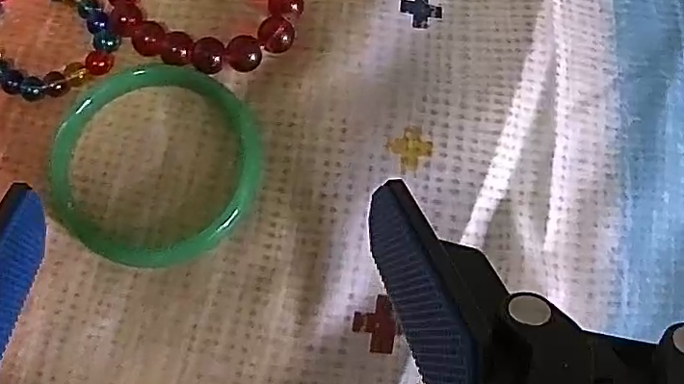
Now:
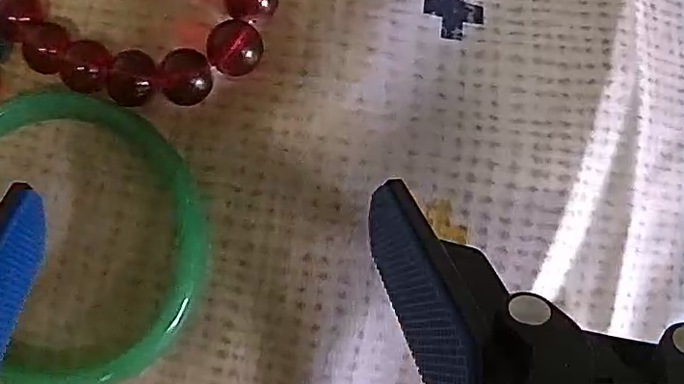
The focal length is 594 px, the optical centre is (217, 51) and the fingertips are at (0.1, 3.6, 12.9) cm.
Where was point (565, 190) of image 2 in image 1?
[500, 119]
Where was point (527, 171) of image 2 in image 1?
[472, 107]
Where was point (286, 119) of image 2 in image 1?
[310, 79]
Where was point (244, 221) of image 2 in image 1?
[284, 144]
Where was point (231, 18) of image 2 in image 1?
[272, 16]
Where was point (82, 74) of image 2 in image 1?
[175, 54]
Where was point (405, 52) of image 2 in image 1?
[389, 35]
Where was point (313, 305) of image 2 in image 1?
[332, 195]
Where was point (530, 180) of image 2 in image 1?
[475, 113]
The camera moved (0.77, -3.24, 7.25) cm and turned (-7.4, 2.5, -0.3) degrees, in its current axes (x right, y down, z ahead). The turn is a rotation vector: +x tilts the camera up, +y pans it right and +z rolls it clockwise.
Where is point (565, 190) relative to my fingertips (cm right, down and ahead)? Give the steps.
In image 1: (500, 119)
Lens distortion: noticeable, but triangulation still works here
With the camera's turn undone = (500, 119) rotated by (7.4, -2.5, 0.3) degrees = (467, 43)
Shift in y = 43 - 190 = -147 px
Pixels from centre = 43 - 51 = -8 px
Depth = (focal length * move down - pixels from centre * move ahead) / shift = (594 * (-3.24) - (-8) * 7.25) / (-147) = (-1924.56 - (-58)) / (-147) = -1866.56 / (-147) = 12.7 cm
Right of the camera ≈ 8.7 cm
Down from the camera ≈ 3.5 cm
Offset = (right, down, depth) - fingertips = (8.7, 3.5, 12.7) - (0.1, 3.6, 12.9) = (8.6, -0.1, -0.2) cm
Would closing now pinch that exact spot? no
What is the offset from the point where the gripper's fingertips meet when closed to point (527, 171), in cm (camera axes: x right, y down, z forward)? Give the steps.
In image 1: (472, 107)
Lens distortion: noticeable, but triangulation still works here
With the camera's turn undone = (472, 107) rotated by (7.4, -2.5, 0.3) degrees = (441, 31)
Shift in y = 31 - 171 = -140 px
Pixels from centre = 31 - 51 = -20 px
Depth = (focal length * move down - pixels from centre * move ahead) / shift = (594 * (-3.24) - (-20) * 7.25) / (-140) = (-1924.56 - (-145)) / (-140) = -1779.56 / (-140) = 12.7 cm
Right of the camera ≈ 7.5 cm
Down from the camera ≈ 2.9 cm
Offset = (right, down, depth) - fingertips = (7.5, 2.9, 12.7) - (0.1, 3.6, 12.9) = (7.4, -0.7, -0.2) cm
Would closing now pinch that exact spot? no
